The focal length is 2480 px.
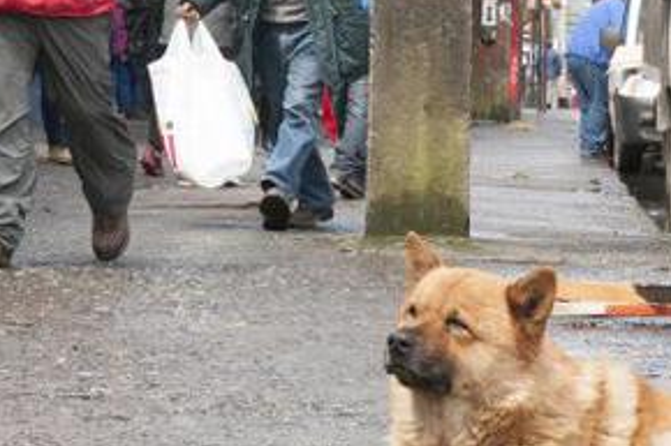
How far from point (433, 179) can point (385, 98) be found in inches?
16.0

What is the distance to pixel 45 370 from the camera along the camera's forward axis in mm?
6829

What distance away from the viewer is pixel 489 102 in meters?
35.3

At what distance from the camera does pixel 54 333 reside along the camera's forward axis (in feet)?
24.7

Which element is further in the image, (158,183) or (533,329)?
(158,183)

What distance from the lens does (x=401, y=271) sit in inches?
375

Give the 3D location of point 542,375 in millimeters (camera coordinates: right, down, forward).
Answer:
(374, 276, 4526)

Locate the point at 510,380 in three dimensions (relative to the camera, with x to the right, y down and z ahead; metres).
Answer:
(0.31, 0.28, 4.48)

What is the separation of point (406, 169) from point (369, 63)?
0.90 metres

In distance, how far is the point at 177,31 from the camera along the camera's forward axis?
12.0 metres

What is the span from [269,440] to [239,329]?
1.89 meters

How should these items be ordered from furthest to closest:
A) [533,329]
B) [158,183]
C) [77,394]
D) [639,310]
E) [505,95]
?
[505,95] → [158,183] → [639,310] → [77,394] → [533,329]

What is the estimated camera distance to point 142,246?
1064 cm

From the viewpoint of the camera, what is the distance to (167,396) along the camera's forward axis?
21.3 ft

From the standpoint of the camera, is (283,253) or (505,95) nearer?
(283,253)

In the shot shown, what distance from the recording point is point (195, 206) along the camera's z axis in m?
13.5

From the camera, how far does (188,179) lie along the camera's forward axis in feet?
38.9

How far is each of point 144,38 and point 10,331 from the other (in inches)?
430

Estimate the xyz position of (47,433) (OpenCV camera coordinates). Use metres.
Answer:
(-0.69, 0.50, 5.91)

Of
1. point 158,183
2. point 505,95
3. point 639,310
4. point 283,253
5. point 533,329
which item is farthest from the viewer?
point 505,95

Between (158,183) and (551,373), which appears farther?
(158,183)

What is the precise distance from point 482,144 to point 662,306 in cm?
1776

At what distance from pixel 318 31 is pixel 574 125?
28770mm
